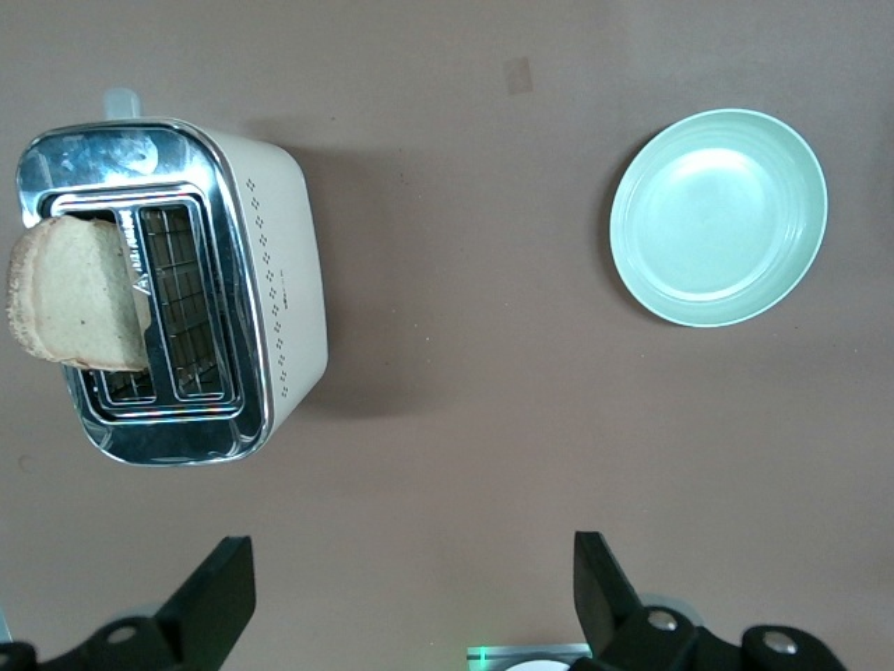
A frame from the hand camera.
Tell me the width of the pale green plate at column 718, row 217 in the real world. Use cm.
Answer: Roughly 20.3 centimeters
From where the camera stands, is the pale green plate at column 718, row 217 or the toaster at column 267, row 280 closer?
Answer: The toaster
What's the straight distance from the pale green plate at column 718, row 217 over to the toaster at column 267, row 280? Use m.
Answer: Roughly 0.418 meters
